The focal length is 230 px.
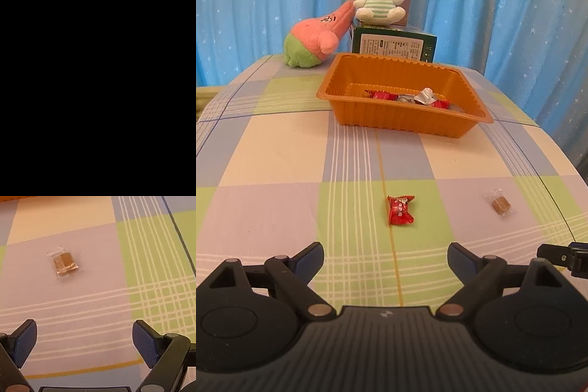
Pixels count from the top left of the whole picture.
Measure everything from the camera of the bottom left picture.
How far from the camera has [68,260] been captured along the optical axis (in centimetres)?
23.9

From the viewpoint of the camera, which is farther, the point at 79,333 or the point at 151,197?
the point at 151,197

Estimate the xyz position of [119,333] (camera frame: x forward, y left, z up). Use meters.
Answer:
(0.203, -0.019, -0.035)

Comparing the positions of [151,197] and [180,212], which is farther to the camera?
[151,197]

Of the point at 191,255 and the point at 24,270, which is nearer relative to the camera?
the point at 191,255

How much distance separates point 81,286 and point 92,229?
0.271 feet

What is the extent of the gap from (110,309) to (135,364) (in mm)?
57

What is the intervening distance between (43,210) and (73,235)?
0.078m

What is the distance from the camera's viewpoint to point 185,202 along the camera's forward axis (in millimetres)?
279

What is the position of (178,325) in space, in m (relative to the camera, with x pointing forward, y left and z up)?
(0.198, -0.072, -0.029)

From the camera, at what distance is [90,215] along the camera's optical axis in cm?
28.9

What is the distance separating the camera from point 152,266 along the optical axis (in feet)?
0.769

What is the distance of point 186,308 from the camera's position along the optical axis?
20.4 centimetres

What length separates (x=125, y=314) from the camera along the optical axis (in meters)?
0.211

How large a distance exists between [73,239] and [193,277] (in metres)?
0.145

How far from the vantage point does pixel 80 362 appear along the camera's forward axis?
19.3 centimetres

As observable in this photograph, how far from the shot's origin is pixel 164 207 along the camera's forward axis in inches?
11.01
